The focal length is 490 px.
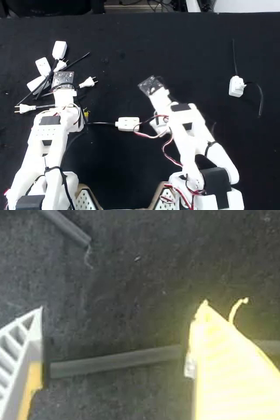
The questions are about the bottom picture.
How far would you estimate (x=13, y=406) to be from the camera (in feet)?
0.34

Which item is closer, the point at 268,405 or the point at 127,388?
the point at 268,405

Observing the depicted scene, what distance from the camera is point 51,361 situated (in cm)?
15.2

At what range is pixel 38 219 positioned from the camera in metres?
0.15

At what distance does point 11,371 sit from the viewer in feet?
0.36

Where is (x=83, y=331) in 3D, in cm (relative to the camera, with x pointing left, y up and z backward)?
(1.7, -0.5, -15.1)

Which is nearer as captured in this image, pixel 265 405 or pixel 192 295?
pixel 265 405

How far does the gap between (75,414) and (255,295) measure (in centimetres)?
6.6

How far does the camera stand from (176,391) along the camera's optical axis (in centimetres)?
15.6

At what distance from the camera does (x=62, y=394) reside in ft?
0.50

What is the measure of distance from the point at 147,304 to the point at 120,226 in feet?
0.08

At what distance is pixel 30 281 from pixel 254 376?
0.240ft

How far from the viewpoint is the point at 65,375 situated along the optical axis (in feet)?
0.50

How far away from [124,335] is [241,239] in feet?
0.15

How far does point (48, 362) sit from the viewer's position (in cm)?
15.0

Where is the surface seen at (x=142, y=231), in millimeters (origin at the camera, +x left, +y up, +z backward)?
(-1, 26, -149)

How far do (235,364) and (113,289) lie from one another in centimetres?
5.1

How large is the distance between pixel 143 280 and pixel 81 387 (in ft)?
0.12

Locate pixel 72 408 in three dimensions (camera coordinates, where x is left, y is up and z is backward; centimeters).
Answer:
(2.1, -2.9, -15.4)

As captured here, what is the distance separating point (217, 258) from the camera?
0.500 feet
